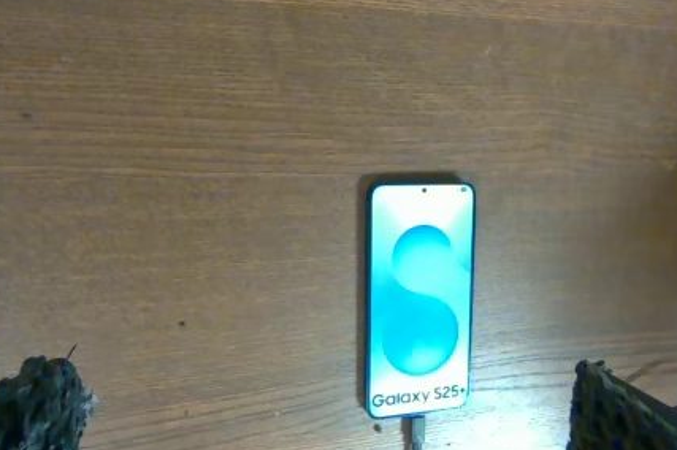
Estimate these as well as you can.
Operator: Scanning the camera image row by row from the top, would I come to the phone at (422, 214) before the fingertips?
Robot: Yes.
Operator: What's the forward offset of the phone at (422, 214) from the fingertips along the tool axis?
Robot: 23.1 centimetres more.
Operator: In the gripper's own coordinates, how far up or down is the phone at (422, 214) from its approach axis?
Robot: Move 7.9 centimetres down.
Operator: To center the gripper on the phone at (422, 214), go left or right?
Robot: Easy: right.
